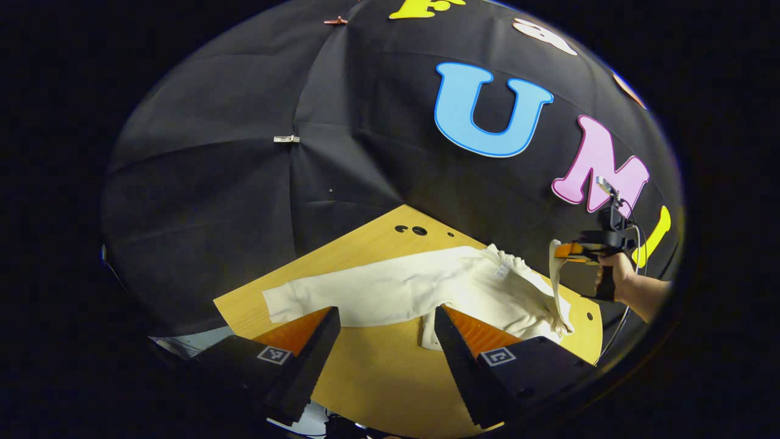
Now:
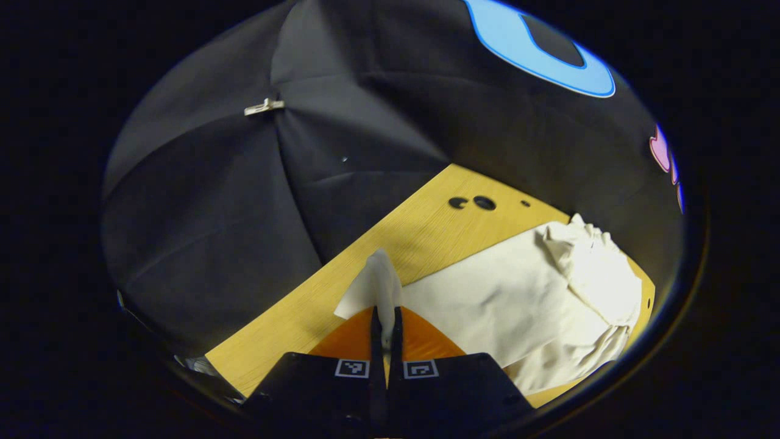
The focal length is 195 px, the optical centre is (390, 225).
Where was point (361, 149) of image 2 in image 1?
[343, 184]
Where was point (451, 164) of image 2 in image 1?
[403, 205]
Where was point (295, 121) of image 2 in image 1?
[303, 154]
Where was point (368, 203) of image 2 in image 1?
[340, 224]
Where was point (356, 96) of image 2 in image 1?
[349, 146]
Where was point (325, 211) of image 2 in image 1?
[308, 225]
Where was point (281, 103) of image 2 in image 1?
[298, 139]
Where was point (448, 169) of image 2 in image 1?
[400, 208]
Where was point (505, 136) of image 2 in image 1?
[439, 188]
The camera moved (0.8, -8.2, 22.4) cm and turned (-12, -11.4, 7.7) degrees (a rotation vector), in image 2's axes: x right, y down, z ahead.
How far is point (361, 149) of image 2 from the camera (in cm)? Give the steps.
In image 1: (343, 184)
Lens distortion: too large to triangulate
Estimated depth ≈ 50.3 cm
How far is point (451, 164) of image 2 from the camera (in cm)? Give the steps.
In image 1: (403, 205)
Lens distortion: too large to triangulate
Estimated depth ≈ 52.8 cm
